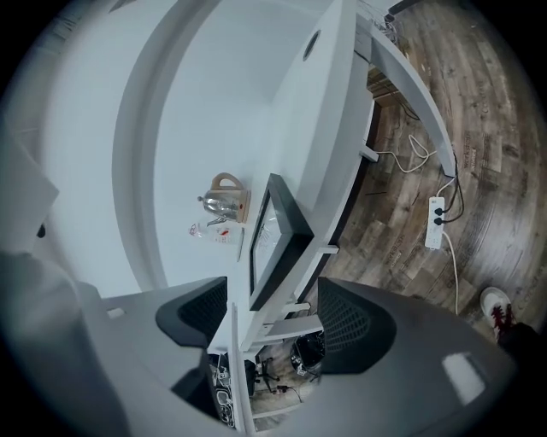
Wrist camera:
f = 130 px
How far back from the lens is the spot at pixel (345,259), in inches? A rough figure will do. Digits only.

34

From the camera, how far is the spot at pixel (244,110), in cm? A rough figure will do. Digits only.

52

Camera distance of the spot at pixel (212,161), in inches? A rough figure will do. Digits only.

23

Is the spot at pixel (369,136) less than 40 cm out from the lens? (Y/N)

N

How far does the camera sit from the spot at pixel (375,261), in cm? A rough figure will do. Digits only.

64

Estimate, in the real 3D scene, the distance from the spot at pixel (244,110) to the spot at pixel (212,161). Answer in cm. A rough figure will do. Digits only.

31

